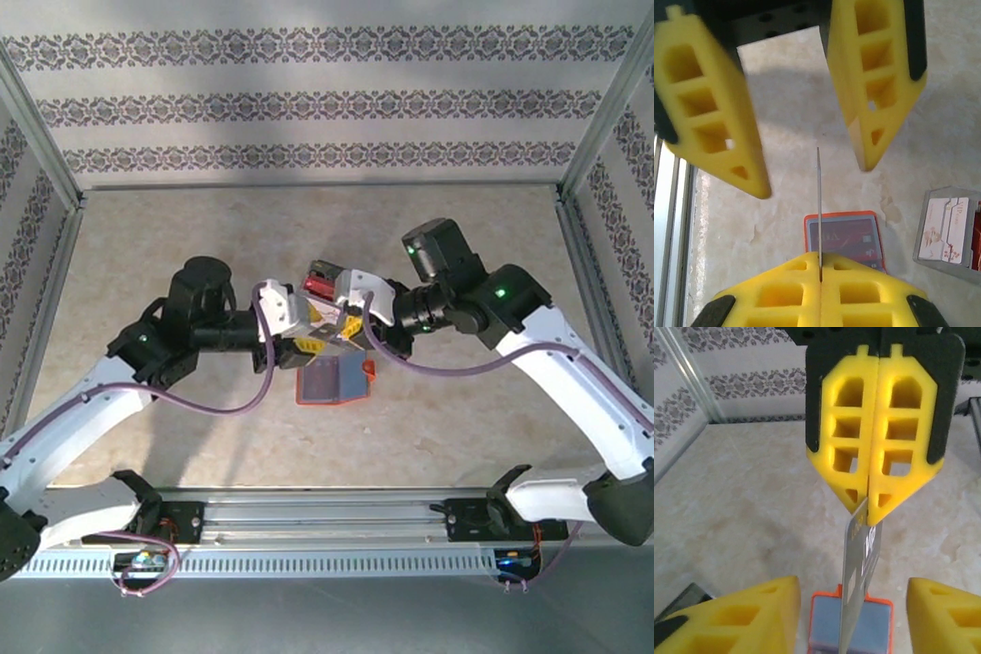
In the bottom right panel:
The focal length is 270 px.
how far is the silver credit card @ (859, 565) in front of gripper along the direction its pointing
12mm.
